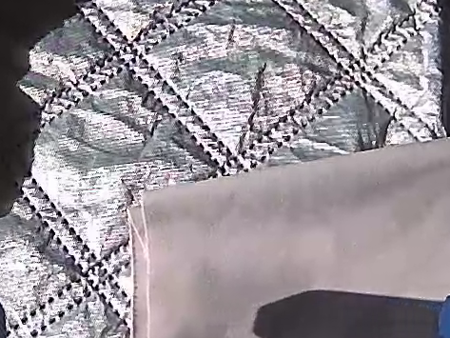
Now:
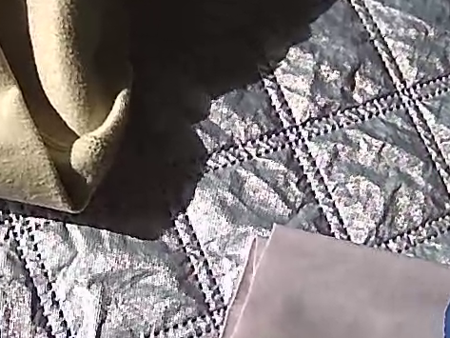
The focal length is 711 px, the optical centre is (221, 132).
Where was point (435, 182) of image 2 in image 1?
[309, 48]
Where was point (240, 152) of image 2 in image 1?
[73, 93]
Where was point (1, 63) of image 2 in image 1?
out of view
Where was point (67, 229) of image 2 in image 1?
out of view
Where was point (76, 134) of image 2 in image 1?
out of view
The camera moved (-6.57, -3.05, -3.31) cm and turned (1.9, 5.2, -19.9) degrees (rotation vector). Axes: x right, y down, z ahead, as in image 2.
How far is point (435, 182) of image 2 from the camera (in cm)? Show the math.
In image 1: (309, 48)
Lens distortion: too large to triangulate
Depth: about 25.7 cm
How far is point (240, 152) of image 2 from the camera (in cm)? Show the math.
In image 1: (73, 93)
Lens distortion: small
Corrected for the turn = (73, 93) rotated by (-1.9, -5.2, 19.9) degrees = (25, 55)
Parallax in x = 25 - 240 = -215 px
Pixels from centre = 25 - 221 = -196 px
Depth = (focal length * move right - pixels from centre * move ahead) / parallax = (711 * (-6.57) - (-196) * (-3.31)) / (-215) = (-4671.27 - 648.76) / (-215) = -5320.03 / (-215) = 24.7 cm
